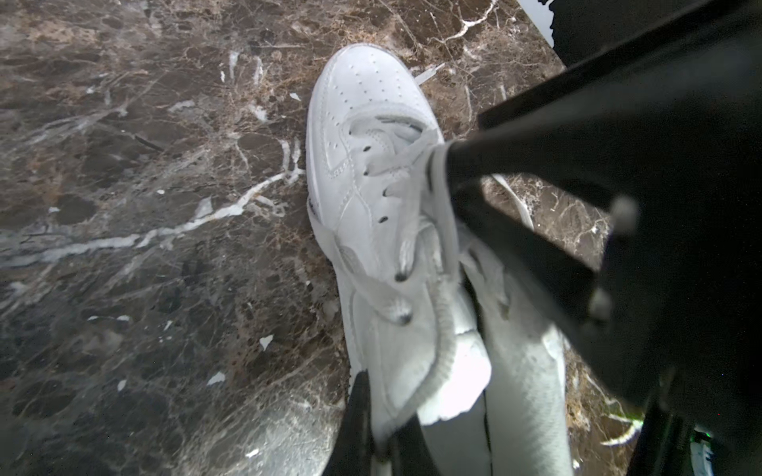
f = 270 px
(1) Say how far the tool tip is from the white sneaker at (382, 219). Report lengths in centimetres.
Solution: 5.5 cm
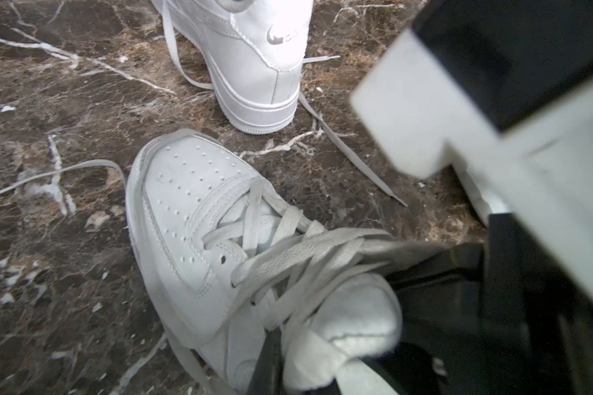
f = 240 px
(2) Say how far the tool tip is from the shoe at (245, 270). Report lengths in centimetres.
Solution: 3.4 cm
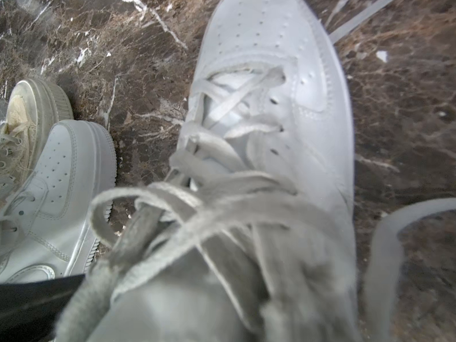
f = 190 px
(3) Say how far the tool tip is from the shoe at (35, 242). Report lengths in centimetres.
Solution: 16.8 cm
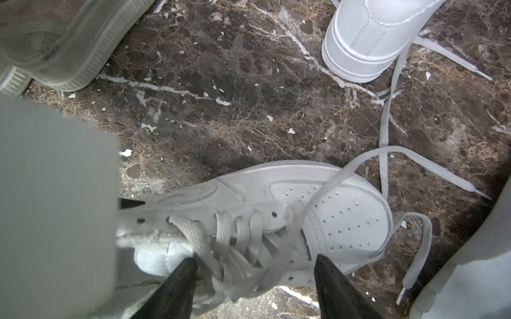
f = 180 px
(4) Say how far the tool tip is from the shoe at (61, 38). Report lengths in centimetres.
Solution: 27.1 cm
